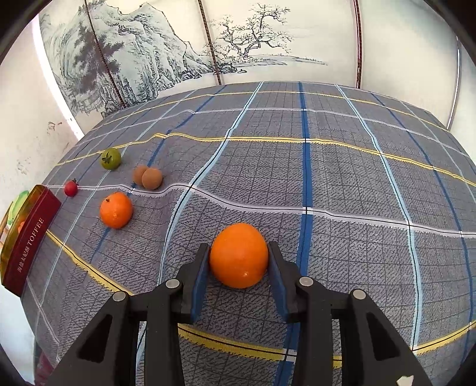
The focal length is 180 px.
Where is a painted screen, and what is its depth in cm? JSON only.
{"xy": [178, 53], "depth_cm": 48.5}
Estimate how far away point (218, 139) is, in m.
0.24
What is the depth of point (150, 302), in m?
0.06
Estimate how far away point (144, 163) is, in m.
0.23
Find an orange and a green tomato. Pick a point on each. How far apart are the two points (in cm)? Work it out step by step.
Orange: at (239, 255), depth ≈ 9.7 cm
Green tomato: at (111, 158), depth ≈ 23.7 cm
Gap in the image plane ≈ 22.3 cm
Depth gap = 23.7 − 9.7 = 14.0 cm
Straight-line distance = √(gap in the image plane² + depth gap²) = √(22.3² + 14.0²) = 26.3 cm
